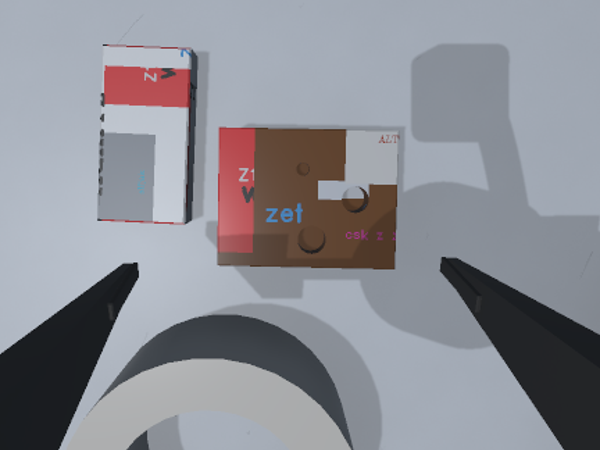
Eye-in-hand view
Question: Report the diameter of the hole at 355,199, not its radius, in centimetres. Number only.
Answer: 1

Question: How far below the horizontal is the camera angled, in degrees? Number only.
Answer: 82

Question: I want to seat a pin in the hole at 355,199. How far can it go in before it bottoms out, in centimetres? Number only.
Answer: 1

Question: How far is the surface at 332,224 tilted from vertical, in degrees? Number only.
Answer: 90

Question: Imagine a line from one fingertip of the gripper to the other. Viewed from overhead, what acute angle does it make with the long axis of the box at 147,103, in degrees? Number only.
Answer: 87

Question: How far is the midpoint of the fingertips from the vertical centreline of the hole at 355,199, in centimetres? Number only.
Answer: 3

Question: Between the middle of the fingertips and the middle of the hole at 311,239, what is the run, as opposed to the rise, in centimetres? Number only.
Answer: 1

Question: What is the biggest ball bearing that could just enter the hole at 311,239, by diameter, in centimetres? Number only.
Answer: 1

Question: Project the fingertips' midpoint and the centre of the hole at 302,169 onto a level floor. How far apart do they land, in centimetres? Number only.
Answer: 3

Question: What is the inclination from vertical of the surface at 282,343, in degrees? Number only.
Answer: 0

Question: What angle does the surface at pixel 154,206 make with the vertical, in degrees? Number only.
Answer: 90

